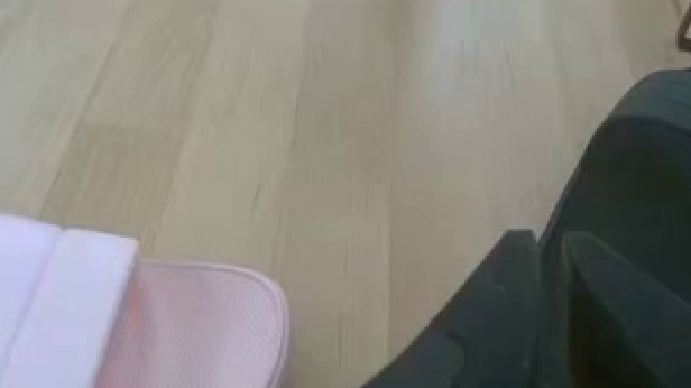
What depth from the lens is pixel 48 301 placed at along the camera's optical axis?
23.7 cm

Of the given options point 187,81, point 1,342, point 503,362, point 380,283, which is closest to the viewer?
point 503,362

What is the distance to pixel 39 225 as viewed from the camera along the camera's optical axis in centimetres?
25.6

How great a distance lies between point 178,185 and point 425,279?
0.115 meters

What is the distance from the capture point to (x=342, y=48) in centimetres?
40.2

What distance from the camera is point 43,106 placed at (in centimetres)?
36.0

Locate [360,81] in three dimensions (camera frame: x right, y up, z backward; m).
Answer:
(0.009, 0.059, -0.385)

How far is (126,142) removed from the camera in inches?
13.77

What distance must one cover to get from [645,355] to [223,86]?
0.329 m

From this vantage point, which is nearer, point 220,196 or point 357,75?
point 220,196

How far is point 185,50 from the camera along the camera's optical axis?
1.286 ft

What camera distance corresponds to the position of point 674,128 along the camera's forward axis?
287 millimetres

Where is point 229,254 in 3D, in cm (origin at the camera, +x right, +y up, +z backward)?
(-4.5, -2.4, -31.2)

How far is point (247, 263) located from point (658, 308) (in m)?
0.245

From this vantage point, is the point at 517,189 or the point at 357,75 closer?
the point at 517,189

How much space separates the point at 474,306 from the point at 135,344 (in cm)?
20.0

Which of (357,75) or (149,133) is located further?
(357,75)

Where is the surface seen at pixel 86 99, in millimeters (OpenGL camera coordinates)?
(-118, 45, -365)

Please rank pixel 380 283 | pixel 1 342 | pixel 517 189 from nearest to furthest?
pixel 1 342 → pixel 380 283 → pixel 517 189

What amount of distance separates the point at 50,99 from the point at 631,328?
1.111 feet

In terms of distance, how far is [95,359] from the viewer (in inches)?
9.08

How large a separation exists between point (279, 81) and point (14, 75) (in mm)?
121

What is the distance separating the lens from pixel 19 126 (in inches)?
13.87
